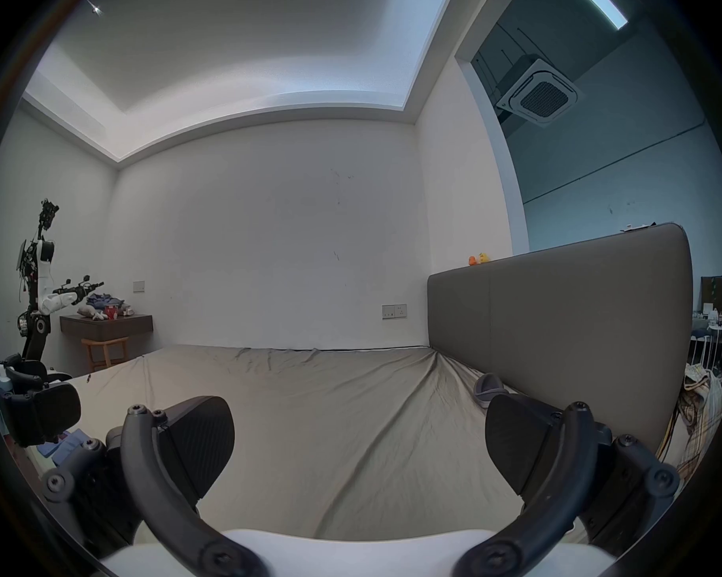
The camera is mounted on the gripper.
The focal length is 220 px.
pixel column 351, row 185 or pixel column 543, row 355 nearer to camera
pixel column 543, row 355
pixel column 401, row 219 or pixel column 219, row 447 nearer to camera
pixel column 219, row 447
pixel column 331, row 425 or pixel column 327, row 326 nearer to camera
pixel column 331, row 425
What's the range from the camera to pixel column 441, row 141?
1.22m
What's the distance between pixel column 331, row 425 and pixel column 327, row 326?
0.94m
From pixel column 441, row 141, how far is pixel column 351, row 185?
0.72m
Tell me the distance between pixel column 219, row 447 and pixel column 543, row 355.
0.79m
